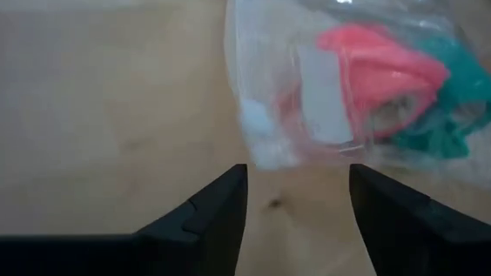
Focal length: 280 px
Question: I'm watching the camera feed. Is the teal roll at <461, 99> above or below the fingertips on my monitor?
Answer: Above.

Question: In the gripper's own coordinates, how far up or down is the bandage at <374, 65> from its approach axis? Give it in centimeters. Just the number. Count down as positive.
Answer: -3.6

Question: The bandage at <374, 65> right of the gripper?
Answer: Yes.

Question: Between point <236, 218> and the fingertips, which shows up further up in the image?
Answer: The fingertips.

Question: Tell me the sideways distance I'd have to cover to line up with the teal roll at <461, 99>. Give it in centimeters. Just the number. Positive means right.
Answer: 8.9

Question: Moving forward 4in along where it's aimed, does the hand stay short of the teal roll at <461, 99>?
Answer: No.

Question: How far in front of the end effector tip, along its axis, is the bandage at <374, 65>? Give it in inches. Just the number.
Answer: 2.0

